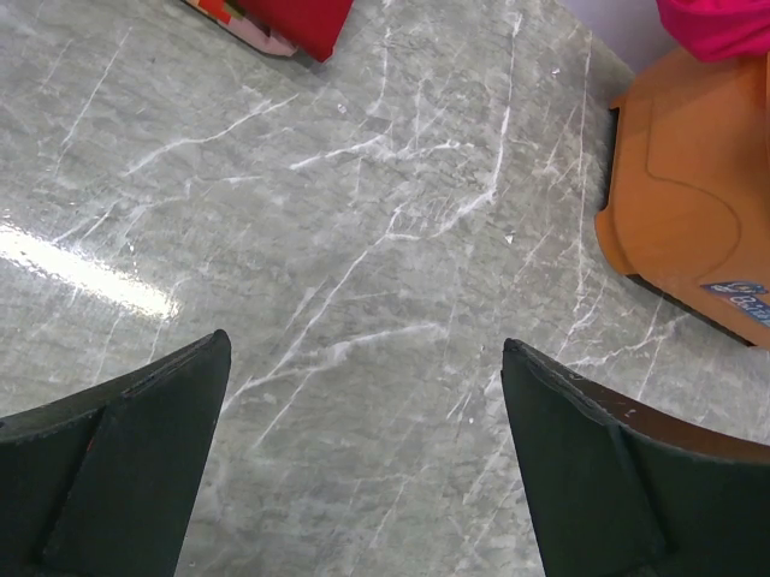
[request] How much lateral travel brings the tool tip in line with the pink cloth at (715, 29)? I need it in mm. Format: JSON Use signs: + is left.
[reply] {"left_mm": -243}
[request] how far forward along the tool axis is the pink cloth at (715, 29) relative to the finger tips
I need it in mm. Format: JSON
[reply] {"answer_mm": 284}
